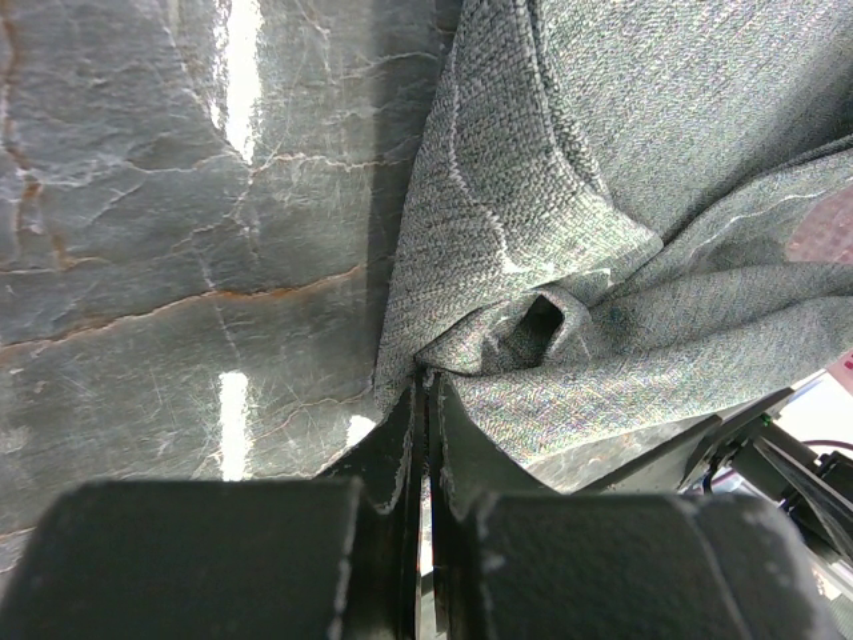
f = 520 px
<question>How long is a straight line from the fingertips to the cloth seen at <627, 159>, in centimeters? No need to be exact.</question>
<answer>I'd put it at 9 cm.</answer>
